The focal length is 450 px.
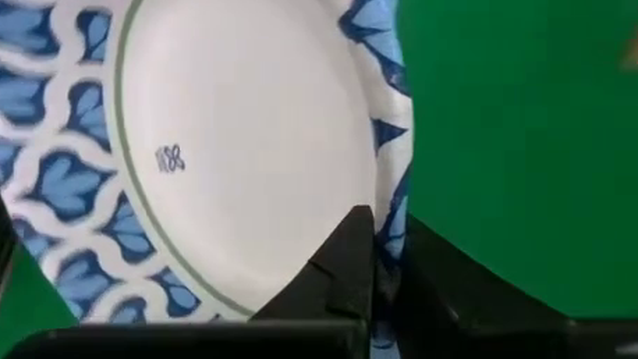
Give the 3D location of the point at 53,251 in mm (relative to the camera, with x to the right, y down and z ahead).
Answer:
(-97, 26, 172)

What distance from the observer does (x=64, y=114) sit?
0.570ft

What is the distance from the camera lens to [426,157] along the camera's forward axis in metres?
0.344

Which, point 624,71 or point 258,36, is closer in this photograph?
point 258,36

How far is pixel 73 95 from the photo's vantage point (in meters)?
0.173

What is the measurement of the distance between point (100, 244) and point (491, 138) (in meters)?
0.276

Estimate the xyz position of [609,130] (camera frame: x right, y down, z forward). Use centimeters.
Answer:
(22.3, -3.8, 33.2)

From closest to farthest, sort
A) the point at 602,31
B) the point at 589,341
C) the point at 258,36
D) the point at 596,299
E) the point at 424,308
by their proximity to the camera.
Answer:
1. the point at 589,341
2. the point at 424,308
3. the point at 258,36
4. the point at 596,299
5. the point at 602,31

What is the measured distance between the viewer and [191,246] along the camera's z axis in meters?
0.179

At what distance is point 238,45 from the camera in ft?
0.486

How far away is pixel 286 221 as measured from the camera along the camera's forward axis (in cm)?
15.4

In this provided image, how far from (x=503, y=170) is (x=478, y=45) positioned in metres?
0.111

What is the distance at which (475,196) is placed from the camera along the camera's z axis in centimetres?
33.0

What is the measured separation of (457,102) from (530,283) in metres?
0.145

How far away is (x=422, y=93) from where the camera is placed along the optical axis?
1.181ft

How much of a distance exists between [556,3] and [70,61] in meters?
0.372

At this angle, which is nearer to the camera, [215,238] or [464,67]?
[215,238]

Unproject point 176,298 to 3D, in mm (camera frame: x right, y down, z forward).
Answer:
(-53, 44, 175)

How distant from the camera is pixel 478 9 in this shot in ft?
1.237

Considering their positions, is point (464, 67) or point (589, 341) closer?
point (589, 341)

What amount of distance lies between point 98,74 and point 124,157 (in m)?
0.033

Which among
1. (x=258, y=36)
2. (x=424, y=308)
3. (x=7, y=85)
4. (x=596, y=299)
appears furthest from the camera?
(x=596, y=299)

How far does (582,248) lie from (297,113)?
10.45 inches
